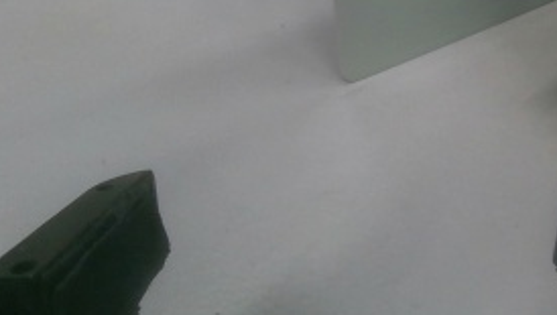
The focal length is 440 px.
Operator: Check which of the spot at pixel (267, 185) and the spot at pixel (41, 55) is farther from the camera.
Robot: The spot at pixel (41, 55), by depth.
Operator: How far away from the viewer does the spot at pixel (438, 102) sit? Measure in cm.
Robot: Close to 20.8 cm.
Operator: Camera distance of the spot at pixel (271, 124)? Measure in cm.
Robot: 19.3 cm from the camera.
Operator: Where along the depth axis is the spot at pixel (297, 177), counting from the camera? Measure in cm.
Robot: Depth: 17.6 cm.
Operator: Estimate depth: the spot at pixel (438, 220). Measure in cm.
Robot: That's 16.6 cm.
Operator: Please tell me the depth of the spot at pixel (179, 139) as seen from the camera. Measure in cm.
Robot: The spot at pixel (179, 139) sits about 18.6 cm away.
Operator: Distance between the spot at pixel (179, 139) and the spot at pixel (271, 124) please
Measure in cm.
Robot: Estimated: 3.9 cm.
